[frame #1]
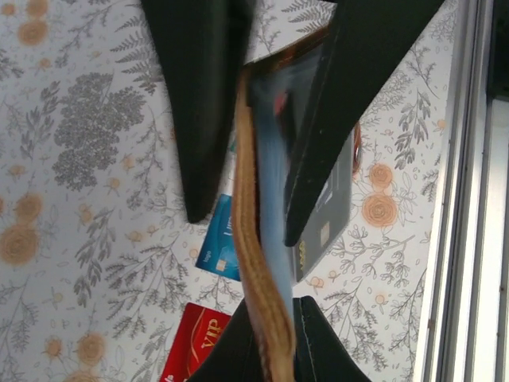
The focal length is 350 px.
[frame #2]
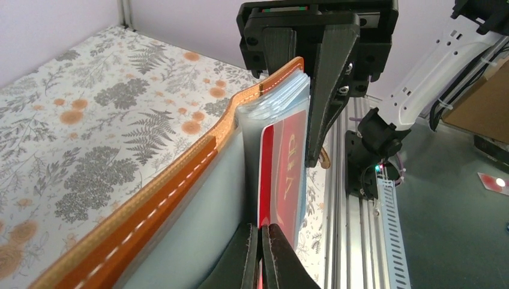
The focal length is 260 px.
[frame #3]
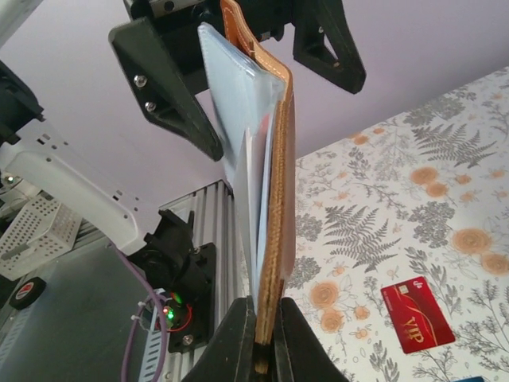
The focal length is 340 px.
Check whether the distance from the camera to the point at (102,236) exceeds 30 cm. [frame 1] Yes.
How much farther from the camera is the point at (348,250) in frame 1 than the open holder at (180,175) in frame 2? 30.8 cm.
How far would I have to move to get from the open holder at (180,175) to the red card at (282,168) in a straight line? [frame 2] 5.2 cm.
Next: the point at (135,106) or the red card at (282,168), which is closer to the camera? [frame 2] The red card at (282,168).
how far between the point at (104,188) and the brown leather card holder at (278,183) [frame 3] 38.8 cm.
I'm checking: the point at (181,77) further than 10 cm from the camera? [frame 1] No.
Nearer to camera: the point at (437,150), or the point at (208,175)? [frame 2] The point at (208,175).
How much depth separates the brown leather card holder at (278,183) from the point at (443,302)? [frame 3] 28.0 cm.
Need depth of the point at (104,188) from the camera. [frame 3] 43.1 cm.
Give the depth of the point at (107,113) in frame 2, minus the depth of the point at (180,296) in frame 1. 18.5 cm.
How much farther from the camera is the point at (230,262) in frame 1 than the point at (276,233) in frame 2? 29.1 cm.
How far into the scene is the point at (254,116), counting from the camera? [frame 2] 8.5 cm.
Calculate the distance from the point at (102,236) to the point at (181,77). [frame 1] 35.9 cm.
